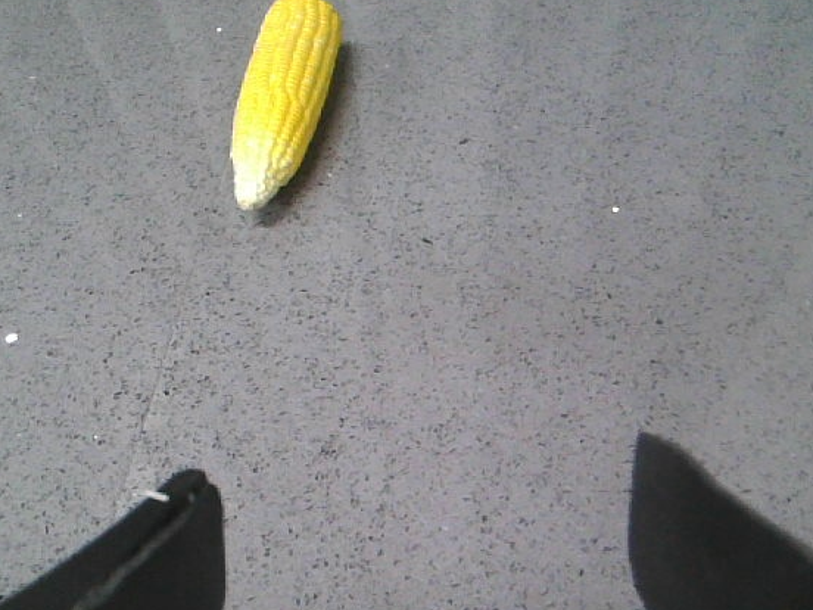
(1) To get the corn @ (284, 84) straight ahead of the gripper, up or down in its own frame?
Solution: Up.
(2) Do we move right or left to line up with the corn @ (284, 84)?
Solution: Left.
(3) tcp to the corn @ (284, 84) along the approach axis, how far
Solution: About 339 millimetres.
